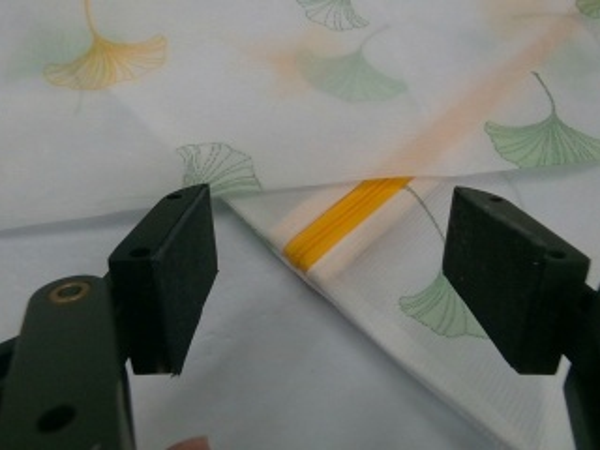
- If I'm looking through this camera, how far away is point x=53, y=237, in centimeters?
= 15.5
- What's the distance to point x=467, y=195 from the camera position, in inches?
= 3.8
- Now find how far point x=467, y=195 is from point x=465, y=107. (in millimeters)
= 97
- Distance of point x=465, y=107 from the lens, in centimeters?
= 17.6
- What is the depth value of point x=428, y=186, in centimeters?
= 15.7
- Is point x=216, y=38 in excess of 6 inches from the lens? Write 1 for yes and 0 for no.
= 1
